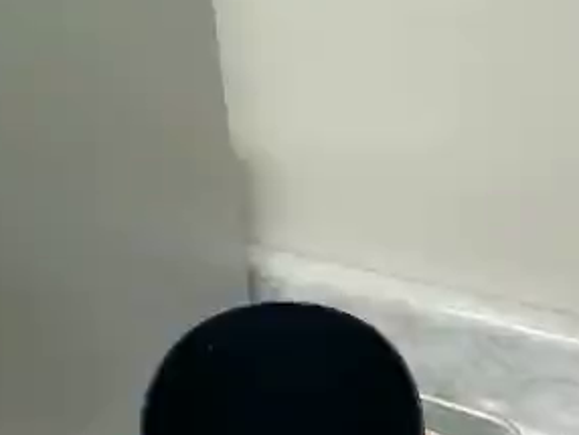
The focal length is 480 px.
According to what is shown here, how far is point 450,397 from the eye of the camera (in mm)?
384

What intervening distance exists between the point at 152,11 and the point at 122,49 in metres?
0.030

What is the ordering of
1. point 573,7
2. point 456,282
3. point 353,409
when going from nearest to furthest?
point 353,409, point 573,7, point 456,282

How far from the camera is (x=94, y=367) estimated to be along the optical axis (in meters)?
0.260

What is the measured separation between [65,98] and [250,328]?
155 mm

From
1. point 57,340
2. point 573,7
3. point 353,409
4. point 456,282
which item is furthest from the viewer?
point 456,282

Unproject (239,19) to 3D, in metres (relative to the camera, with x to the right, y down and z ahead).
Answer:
(-0.036, -0.136, 0.390)

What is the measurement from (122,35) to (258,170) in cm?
18.9

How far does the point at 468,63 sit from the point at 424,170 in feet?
0.231

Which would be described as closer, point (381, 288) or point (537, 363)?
point (537, 363)

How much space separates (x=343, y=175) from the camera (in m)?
0.397

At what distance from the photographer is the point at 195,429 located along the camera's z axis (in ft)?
0.449

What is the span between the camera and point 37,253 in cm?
22.4

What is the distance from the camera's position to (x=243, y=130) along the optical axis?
16.72 inches

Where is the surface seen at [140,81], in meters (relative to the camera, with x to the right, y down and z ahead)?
(-0.077, -0.066, 0.272)

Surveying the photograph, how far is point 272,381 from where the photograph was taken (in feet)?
0.475

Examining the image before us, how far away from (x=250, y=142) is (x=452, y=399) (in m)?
0.272

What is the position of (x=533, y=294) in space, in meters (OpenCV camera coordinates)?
(0.179, 0.057, 0.357)

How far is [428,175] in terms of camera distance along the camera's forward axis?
0.363 m

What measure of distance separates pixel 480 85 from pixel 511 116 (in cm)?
2.6

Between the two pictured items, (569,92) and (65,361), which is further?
(569,92)

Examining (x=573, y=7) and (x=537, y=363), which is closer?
(x=573, y=7)

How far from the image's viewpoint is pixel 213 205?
341 millimetres
